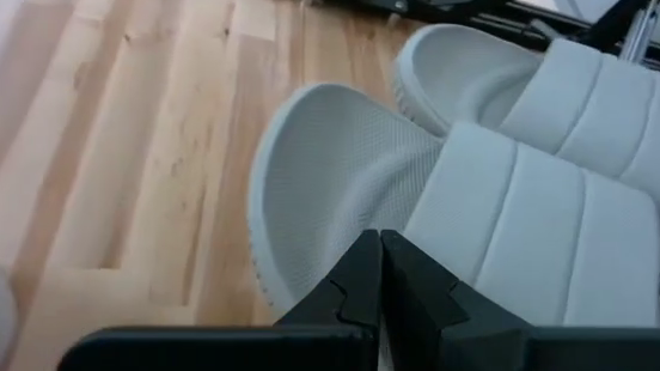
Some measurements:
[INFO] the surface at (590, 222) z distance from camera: 11.9 cm
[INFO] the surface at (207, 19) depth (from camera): 38.9 cm
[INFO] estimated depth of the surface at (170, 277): 27.0 cm
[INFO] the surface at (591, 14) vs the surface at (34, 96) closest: the surface at (34, 96)
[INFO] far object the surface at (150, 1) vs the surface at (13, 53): the surface at (150, 1)
